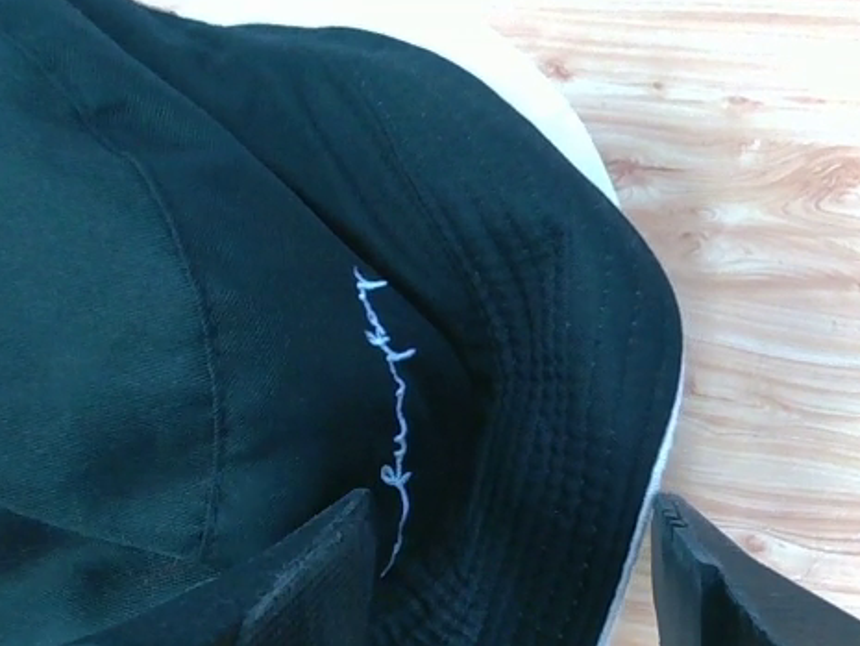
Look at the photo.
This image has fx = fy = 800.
| jaw tip to the black hat located at 209,278 distance | 7 cm. |
